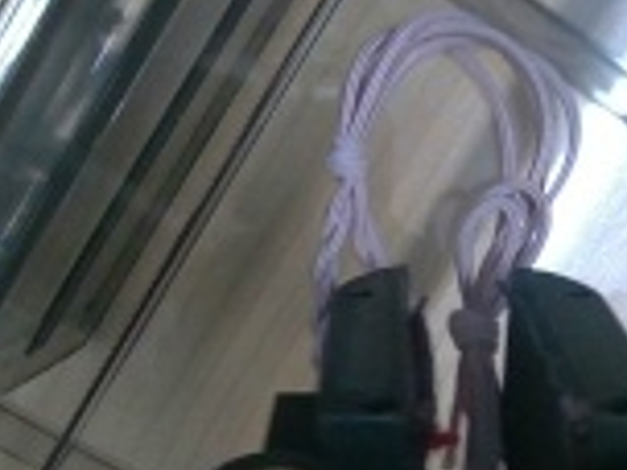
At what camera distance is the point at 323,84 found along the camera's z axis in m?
0.180

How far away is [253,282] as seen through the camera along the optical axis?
182mm

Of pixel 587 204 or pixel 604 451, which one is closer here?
pixel 604 451

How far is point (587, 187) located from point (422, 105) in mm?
37

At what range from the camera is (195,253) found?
18.2 centimetres

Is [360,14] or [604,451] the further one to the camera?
[360,14]

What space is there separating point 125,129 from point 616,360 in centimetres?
12.0

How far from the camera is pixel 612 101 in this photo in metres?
0.179

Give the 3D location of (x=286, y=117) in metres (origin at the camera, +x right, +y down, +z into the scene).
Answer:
(-0.005, -0.023, 0.180)

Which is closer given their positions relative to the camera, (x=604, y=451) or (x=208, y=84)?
(x=604, y=451)

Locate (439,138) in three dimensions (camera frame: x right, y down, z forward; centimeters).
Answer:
(2.5, -1.9, 18.0)

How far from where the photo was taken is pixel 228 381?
0.603 ft

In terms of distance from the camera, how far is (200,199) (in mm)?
182

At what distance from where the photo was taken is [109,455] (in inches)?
7.30

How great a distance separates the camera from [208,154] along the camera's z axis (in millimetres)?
181

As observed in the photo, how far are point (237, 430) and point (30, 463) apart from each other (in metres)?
0.043

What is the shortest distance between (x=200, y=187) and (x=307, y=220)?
0.022 meters
